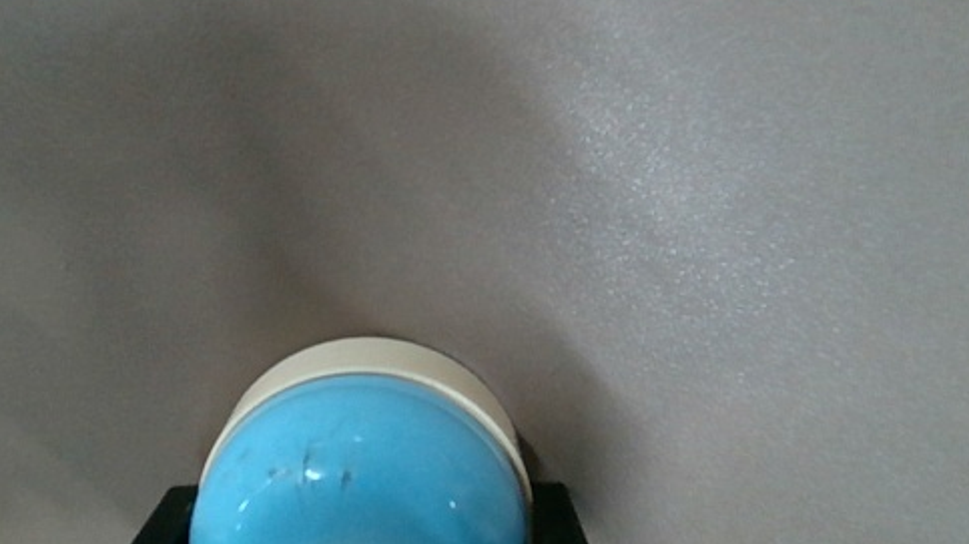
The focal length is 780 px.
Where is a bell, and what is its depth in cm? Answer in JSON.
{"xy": [358, 520], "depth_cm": 11.6}
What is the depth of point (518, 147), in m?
0.140
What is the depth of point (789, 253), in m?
0.142
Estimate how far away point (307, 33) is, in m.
0.136
